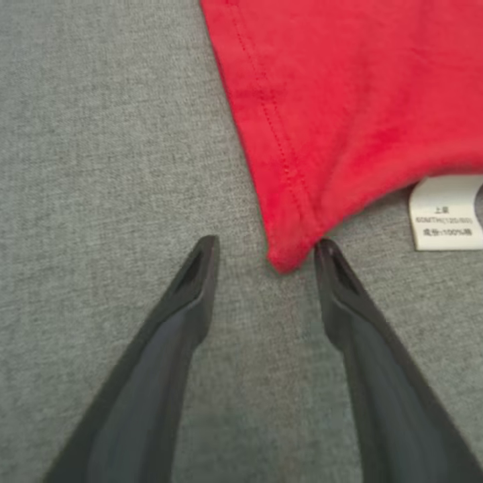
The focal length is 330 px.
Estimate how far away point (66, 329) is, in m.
0.094
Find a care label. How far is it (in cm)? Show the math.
Location: (445, 214)
Opposite edges: (408, 213), (476, 212)
Apparent span = sqrt((476 - 408)^2 + (213 - 212)^2) = 68 px
Physical span ≈ 2.5 cm
Distance from the camera = focal length * physical span / apparent span = 330 * 2.5 / 68 = 12.1 cm
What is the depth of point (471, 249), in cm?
11.1
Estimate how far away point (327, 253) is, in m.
0.096
